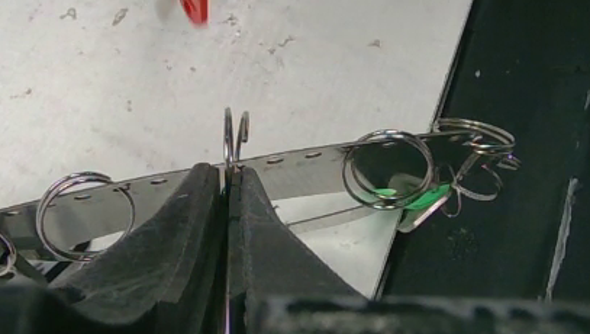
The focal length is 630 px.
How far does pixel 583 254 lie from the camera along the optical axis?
0.283m

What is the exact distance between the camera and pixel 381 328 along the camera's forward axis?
33 mm

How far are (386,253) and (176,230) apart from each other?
0.599ft

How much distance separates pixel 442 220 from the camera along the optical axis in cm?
28.0

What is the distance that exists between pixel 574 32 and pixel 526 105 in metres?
0.054

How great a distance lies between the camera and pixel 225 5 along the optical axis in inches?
11.96

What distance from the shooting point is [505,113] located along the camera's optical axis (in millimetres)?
303

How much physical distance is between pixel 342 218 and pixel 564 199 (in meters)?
0.101

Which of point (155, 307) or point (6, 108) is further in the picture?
point (6, 108)

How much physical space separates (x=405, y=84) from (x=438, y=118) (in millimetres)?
22

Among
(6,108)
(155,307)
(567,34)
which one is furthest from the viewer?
(567,34)

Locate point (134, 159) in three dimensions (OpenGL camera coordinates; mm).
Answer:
(-70, 4, -269)

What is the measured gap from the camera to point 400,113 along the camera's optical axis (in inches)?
11.65

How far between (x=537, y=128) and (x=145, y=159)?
18.2 cm

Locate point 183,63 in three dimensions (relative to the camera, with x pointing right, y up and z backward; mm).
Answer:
(-53, 49, -289)

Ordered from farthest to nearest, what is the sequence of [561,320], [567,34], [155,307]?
[567,34] → [155,307] → [561,320]

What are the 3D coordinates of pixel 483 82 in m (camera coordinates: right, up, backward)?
(0.090, 0.042, -0.308)

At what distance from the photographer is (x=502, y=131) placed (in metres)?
0.291

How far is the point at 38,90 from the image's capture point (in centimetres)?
27.4

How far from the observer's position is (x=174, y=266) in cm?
8.6

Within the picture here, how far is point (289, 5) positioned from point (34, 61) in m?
0.126

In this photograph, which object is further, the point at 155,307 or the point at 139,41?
the point at 139,41

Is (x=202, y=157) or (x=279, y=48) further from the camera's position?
(x=279, y=48)
